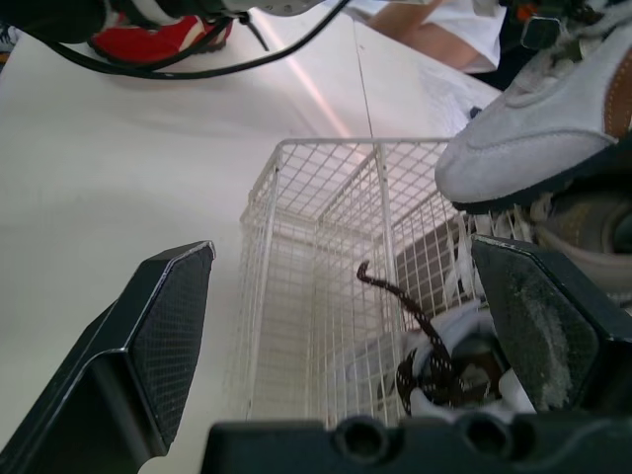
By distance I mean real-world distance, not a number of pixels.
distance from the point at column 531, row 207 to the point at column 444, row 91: 0.508 m
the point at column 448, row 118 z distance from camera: 0.621 m
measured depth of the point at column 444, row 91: 0.661 m
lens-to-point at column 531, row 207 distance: 0.221 m
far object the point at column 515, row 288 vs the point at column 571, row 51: The point at column 571, row 51
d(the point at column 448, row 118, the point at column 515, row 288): 0.602 m
